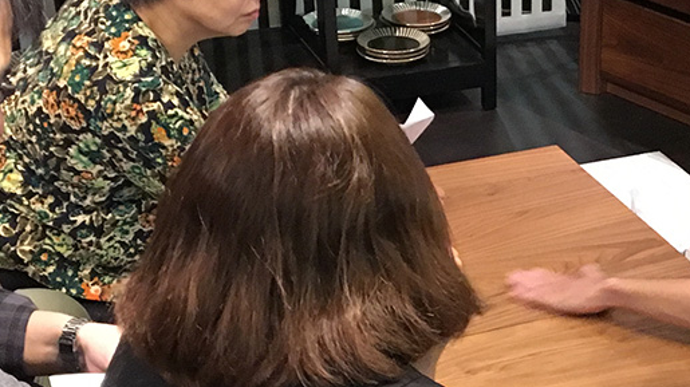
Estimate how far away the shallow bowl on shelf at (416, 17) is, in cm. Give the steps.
Opposite edges: (383, 9), (450, 22)
Actual span ≈ 20.0 cm
Span in pixels = sqrt((450 - 383)^2 + (22 - 9)^2) = 68 px
Focal length ≈ 1300 px
Depth = focal length * actual span / span in pixels = 1300 * 20.0 / 68 = 382.4 cm
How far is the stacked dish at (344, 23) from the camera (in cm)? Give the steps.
Opposite edges: (309, 29), (373, 20)
Actual span ≈ 18.6 cm
Span in pixels = sqrt((373 - 309)^2 + (29 - 20)^2) = 65 px
Depth = focal length * actual span / span in pixels = 1300 * 18.6 / 65 = 372.0 cm
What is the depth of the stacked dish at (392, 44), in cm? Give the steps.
Opposite edges: (356, 44), (430, 44)
Actual span ≈ 21.0 cm
Span in pixels = 430 - 356 = 74 px
Depth = focal length * actual span / span in pixels = 1300 * 21.0 / 74 = 368.9 cm
